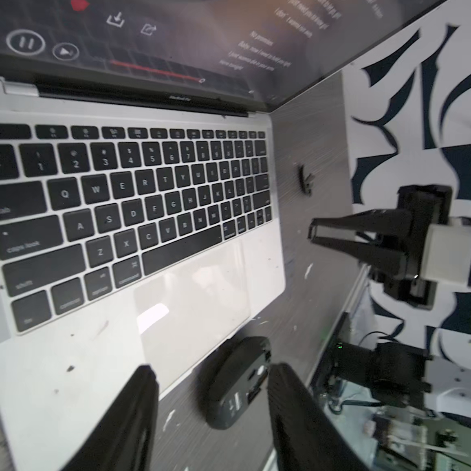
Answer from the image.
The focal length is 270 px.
### Say the laptop is blown rightward. Does it drift toward the edge or the middle of the image?
the middle

### To come at the laptop from its side facing the gripper, should you approach it from its right or left, in the camera's view?
right

### To bring the keyboard @ (129, 198) to the middle of the view, should the viewport pan right or left?
left

